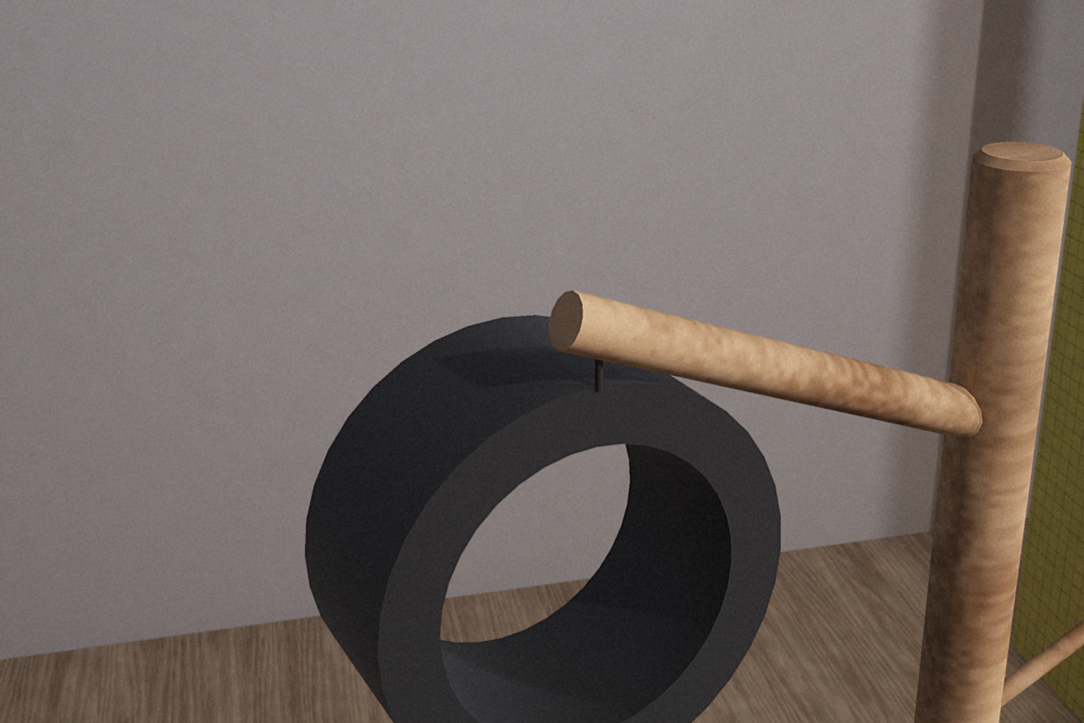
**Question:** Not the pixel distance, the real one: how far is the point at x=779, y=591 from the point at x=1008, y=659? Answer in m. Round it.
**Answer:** About 0.4 m apart.

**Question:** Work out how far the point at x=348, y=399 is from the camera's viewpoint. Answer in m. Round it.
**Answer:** That's 2.6 m.

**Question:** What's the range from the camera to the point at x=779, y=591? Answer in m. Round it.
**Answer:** Around 2.8 m.

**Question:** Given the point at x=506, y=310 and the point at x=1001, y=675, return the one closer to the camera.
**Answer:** Closer: the point at x=1001, y=675

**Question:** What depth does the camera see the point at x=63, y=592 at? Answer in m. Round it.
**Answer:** It's 2.6 m away.

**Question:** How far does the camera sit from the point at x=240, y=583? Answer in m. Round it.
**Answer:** About 2.7 m.

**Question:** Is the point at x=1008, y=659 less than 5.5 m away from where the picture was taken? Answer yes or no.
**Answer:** yes

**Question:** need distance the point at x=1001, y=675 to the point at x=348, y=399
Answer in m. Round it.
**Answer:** Estimated: 2.2 m.

